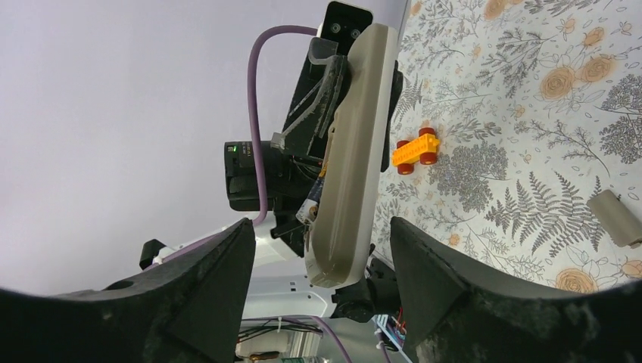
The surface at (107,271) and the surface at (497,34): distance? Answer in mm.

864

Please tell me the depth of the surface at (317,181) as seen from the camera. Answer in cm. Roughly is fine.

16

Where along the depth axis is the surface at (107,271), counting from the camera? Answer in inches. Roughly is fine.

28

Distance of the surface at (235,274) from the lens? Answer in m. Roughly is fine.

0.12

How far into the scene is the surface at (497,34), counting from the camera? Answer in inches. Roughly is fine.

19

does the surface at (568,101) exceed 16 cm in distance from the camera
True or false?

true

